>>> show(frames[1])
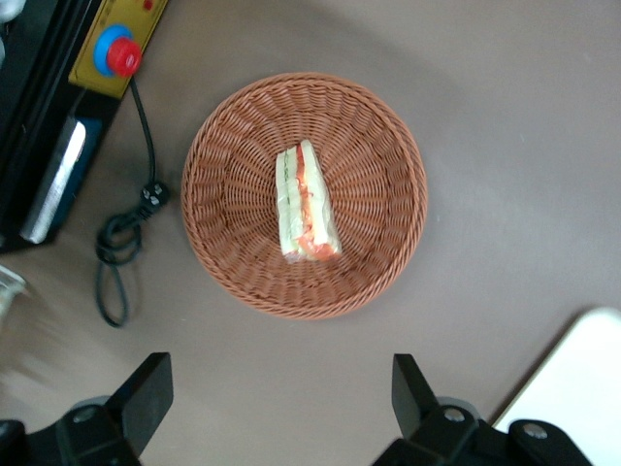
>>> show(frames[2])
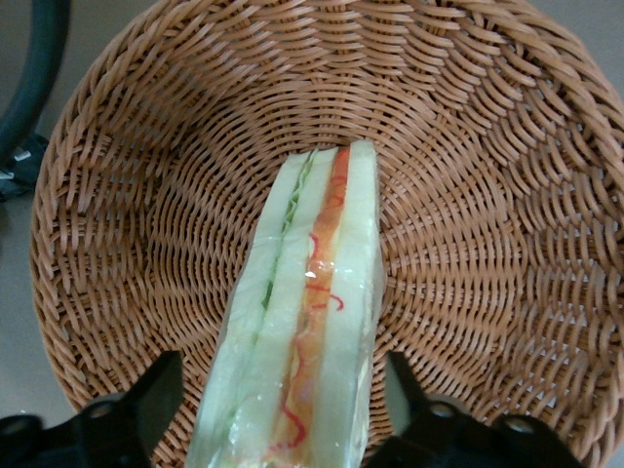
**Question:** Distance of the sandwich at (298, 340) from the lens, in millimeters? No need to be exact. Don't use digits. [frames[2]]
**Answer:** one hundred twenty-four millimetres

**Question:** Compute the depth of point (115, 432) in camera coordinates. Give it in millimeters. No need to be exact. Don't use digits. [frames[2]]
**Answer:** ninety-seven millimetres

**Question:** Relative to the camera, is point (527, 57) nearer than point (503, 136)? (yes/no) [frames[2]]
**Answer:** yes

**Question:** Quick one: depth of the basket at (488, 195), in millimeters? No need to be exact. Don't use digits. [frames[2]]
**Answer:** one hundred ninety-two millimetres

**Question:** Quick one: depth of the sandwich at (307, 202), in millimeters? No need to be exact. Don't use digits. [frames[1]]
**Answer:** four hundred millimetres

